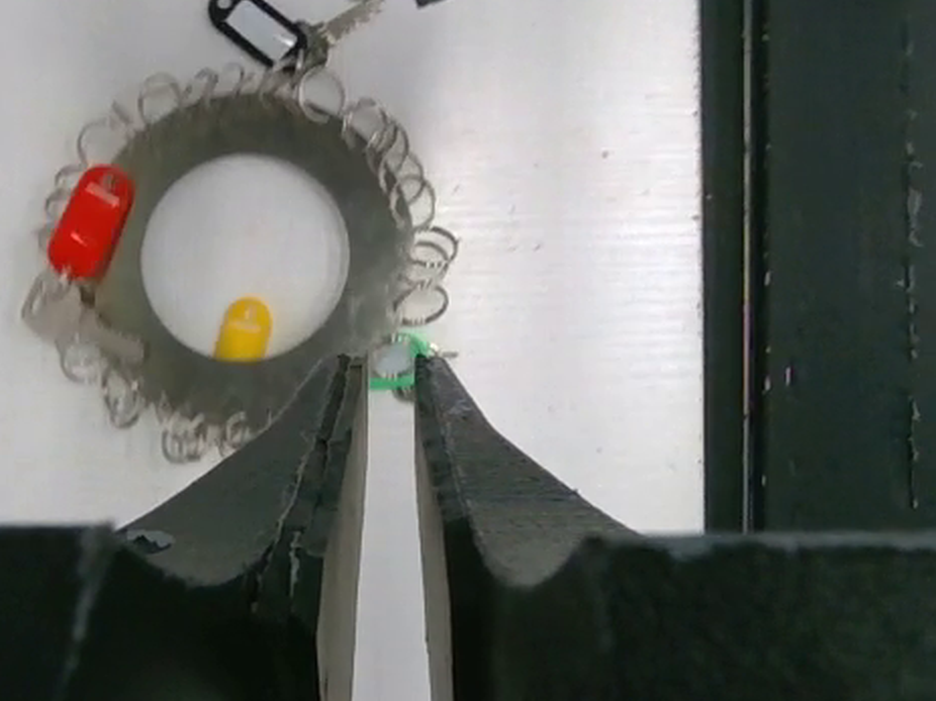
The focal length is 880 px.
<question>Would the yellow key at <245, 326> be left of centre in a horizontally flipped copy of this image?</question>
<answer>no</answer>
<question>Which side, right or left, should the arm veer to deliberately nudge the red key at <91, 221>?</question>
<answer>left</answer>
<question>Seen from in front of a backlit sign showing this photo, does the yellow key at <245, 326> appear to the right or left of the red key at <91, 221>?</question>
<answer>right</answer>
